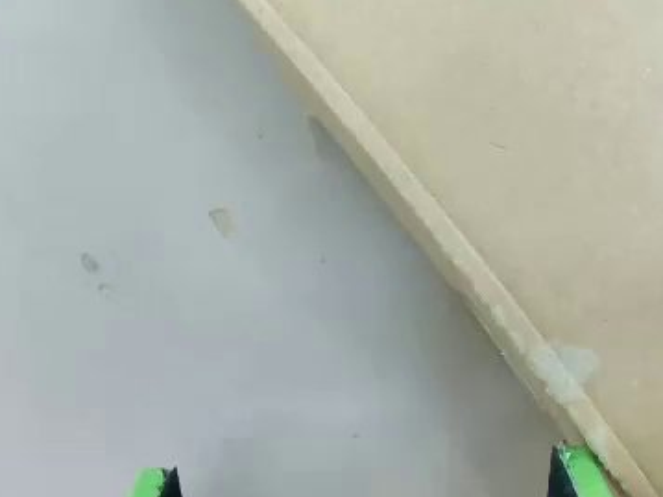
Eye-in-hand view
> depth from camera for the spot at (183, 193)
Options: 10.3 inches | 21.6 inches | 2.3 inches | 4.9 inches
10.3 inches
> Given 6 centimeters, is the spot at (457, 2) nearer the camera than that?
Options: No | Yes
No
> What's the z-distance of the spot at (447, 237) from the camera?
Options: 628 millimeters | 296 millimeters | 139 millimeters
139 millimeters
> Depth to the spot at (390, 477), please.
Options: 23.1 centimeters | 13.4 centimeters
23.1 centimeters
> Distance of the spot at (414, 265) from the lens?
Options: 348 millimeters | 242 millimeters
242 millimeters
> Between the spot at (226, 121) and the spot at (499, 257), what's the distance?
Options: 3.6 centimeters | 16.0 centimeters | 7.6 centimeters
16.0 centimeters
